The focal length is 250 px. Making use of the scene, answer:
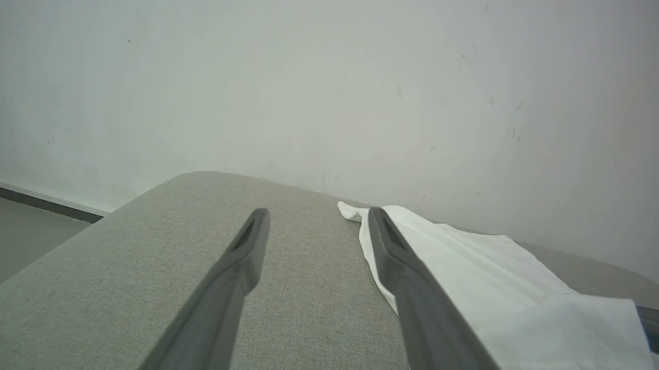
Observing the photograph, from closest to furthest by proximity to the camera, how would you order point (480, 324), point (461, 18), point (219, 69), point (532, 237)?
point (480, 324), point (461, 18), point (219, 69), point (532, 237)

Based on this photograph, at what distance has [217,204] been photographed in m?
0.39

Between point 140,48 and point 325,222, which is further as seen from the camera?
point 140,48

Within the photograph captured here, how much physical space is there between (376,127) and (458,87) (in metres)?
0.19

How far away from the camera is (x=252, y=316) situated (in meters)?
0.24

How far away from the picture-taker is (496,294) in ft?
1.00

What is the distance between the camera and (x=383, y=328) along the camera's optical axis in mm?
244

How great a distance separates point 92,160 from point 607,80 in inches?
50.55

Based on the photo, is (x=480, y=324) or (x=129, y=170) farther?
(x=129, y=170)

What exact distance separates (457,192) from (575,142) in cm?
27.7

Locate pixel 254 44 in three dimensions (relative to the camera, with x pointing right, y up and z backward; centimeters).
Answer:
(-15.7, 28.4, -53.5)

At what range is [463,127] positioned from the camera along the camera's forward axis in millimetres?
564

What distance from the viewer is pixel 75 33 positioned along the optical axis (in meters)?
0.55

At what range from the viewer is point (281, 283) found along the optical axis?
0.27m

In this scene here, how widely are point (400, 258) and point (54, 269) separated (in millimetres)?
345

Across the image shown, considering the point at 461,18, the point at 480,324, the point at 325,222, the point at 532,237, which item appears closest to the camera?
the point at 480,324

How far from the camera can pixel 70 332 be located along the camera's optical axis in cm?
19.3

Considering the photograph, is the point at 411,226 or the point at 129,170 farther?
the point at 129,170

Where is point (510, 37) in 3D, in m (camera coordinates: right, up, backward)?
(0.361, 0.278, -0.485)

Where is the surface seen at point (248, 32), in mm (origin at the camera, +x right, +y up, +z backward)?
(-168, 306, -526)

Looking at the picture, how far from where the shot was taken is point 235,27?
0.53m

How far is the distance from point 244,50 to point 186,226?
1.311ft

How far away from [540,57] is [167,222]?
73.0 cm
